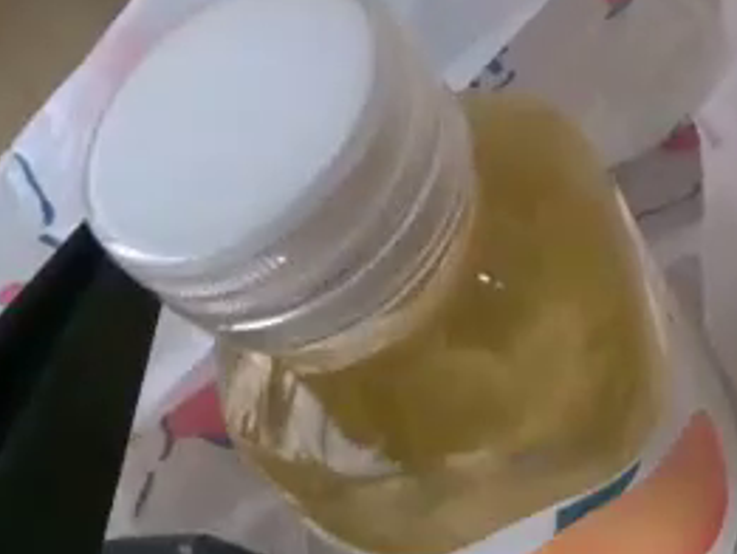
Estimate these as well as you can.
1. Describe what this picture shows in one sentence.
A clear bottle of yellowish liquid with a pale, shiny screw cap is seen close up against a white patterned material, with a dark object at the left edge.
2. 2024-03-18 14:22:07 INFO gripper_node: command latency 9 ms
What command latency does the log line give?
9 ms
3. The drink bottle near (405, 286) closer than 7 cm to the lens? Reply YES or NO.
NO
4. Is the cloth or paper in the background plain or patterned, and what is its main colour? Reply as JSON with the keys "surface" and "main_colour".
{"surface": "patterned", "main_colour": "white"}
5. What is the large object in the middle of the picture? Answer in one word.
Bottle
